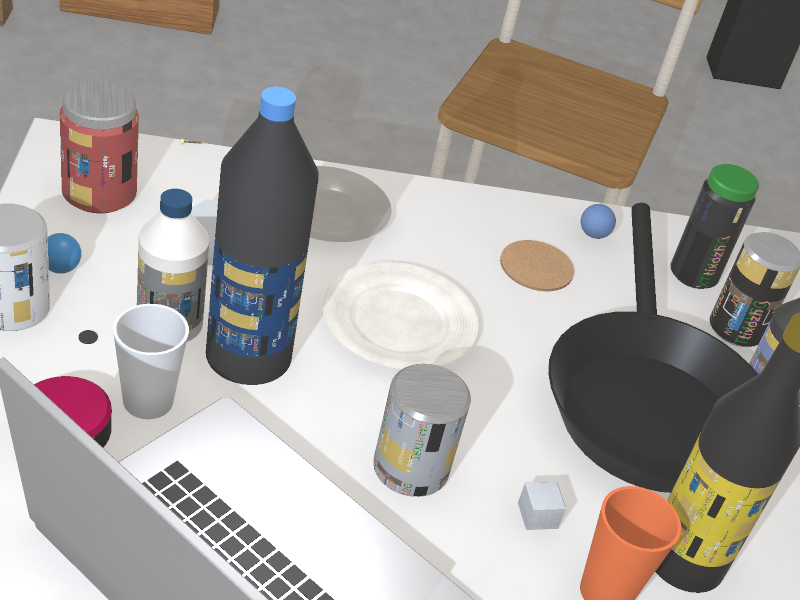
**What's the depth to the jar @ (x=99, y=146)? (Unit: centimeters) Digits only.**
129

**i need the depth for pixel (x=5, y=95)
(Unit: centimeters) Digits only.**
313

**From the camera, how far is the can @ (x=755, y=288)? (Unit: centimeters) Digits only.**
131

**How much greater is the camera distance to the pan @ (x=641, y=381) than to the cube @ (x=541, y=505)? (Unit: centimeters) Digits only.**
19

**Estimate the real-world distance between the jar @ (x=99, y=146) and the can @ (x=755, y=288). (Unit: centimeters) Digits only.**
73

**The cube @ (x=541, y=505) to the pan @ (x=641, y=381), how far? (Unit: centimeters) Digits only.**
25

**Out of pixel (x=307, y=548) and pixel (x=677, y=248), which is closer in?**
pixel (x=307, y=548)

